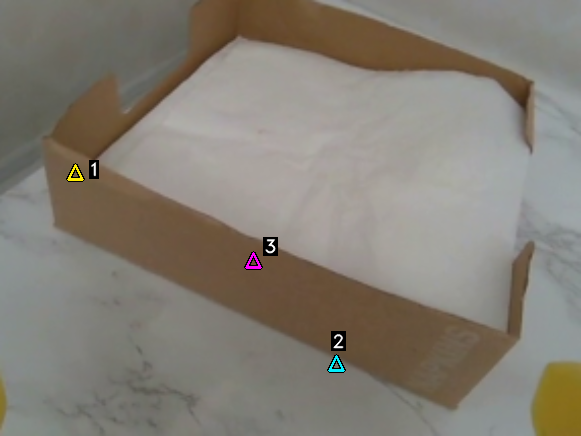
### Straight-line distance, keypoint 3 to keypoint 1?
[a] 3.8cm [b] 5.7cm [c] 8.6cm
c

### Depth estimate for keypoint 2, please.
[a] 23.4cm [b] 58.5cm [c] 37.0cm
a

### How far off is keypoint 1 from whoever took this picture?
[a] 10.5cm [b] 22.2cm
b

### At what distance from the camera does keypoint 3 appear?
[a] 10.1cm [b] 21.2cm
b

